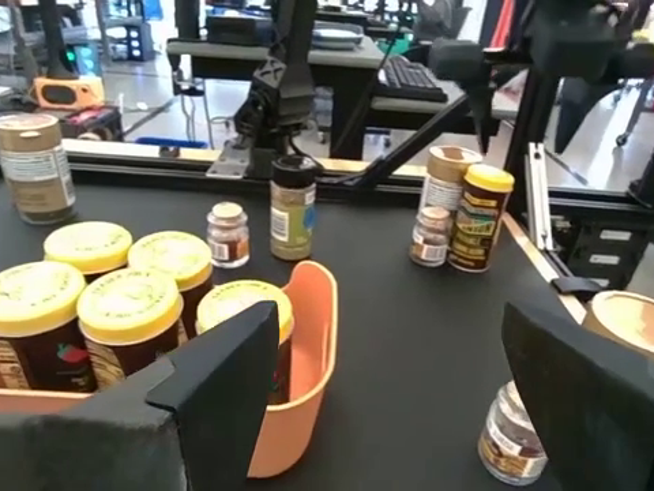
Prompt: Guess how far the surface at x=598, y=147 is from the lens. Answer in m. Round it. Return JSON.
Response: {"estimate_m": 3.67}

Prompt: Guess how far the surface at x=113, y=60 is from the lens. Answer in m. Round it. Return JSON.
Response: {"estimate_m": 5.11}

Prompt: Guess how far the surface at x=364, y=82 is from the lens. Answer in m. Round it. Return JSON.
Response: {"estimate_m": 0.92}

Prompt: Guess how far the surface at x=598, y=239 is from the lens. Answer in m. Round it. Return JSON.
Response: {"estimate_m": 0.65}

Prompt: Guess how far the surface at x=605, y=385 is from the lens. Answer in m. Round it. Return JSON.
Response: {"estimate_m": 0.07}

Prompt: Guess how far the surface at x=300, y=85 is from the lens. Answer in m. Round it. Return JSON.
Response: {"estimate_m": 0.57}

